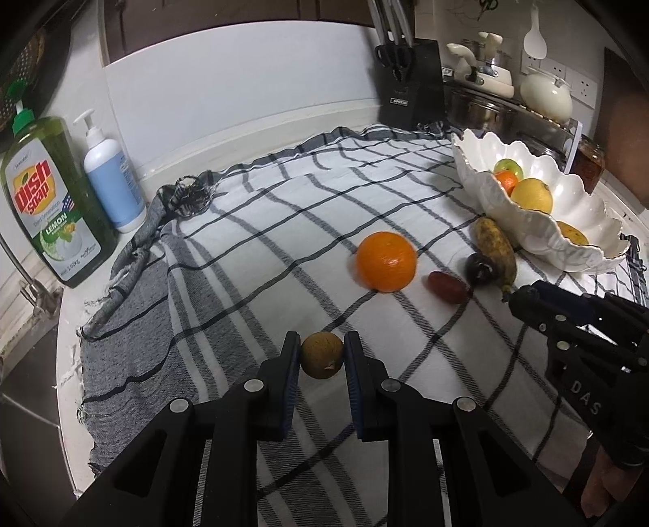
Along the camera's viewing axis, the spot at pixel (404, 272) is 167 mm out.
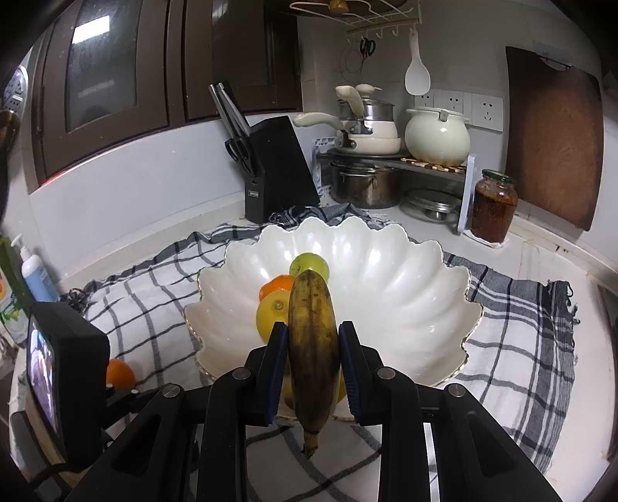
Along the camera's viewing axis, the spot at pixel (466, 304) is 187 mm out.
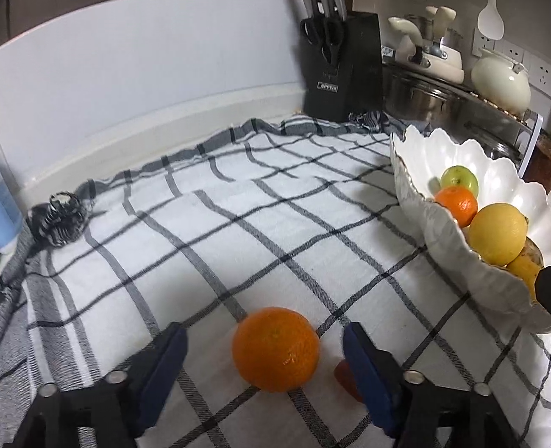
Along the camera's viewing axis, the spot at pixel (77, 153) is 267 mm out.
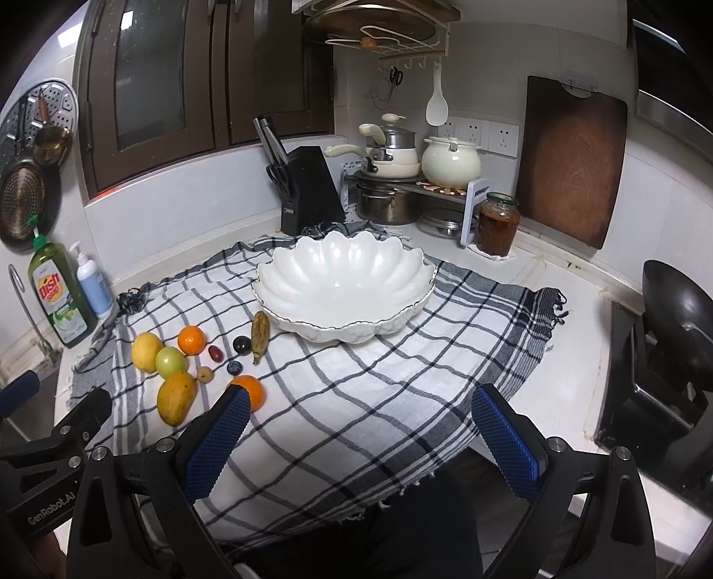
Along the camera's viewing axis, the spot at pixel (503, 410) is 84 mm out.
